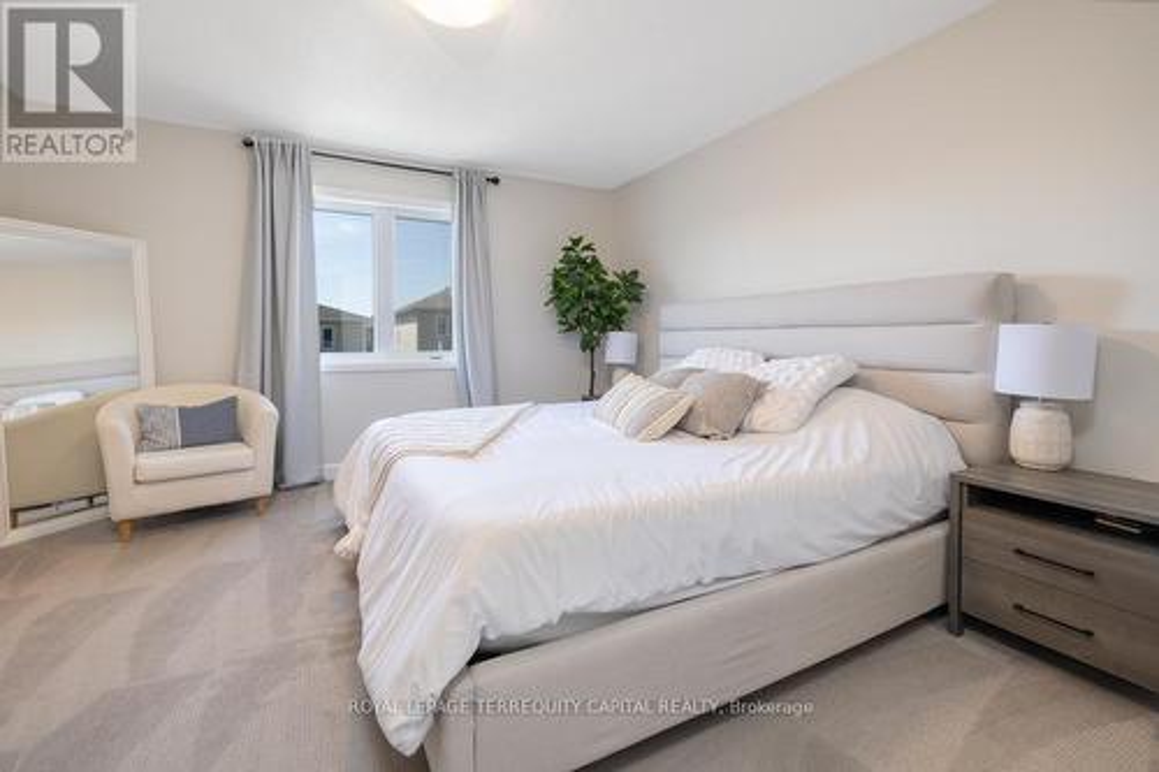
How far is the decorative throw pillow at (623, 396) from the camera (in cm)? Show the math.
Edges: (635, 373), (601, 422)
Physical size ≈ 29.4 cm
Size in the image = sqrt((635 - 601)^2 + (422 - 373)^2) = 60 px
Focal length ≈ 510 px
Depth = focal length * physical size / size in the image = 510 * 29.4 / 60 = 249.9 cm
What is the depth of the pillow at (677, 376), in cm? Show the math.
Edges: (650, 378), (705, 369)
Physical size ≈ 28.6 cm
Size in the image = sqrt((705 - 650)^2 + (378 - 369)^2) = 56 px
Depth = focal length * physical size / size in the image = 510 * 28.6 / 56 = 260.5 cm
